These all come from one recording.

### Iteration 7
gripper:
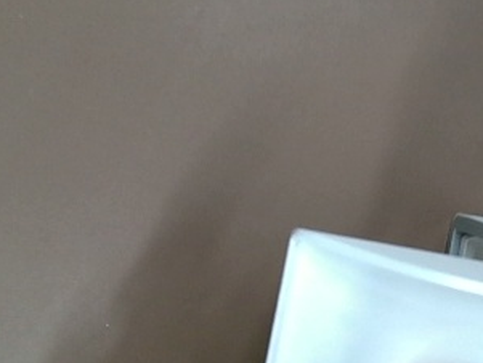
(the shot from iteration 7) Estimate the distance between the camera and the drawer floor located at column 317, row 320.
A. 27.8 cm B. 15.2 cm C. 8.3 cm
A
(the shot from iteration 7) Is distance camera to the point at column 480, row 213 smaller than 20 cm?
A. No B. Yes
A

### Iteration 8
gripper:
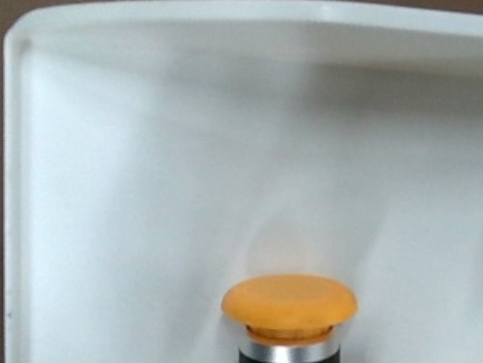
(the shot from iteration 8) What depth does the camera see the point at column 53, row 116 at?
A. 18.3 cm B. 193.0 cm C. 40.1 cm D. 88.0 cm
A
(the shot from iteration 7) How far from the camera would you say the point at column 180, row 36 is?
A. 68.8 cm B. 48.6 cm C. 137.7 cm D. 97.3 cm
B
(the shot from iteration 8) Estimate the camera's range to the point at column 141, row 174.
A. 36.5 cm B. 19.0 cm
B
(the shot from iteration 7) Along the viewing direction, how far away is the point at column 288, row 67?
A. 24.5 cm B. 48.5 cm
B
